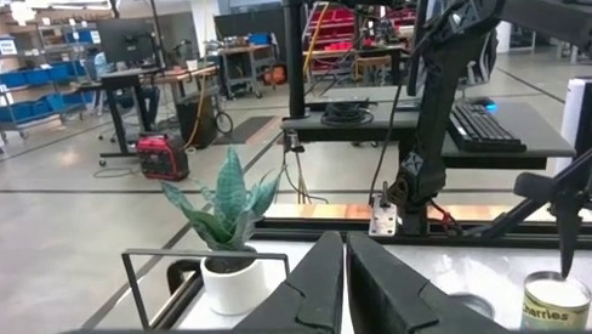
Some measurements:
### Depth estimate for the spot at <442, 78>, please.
0.60 meters.

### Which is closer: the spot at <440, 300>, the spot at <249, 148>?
The spot at <440, 300>.

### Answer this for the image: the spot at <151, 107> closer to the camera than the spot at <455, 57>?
No.

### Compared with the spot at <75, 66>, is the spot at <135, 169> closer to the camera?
Yes.

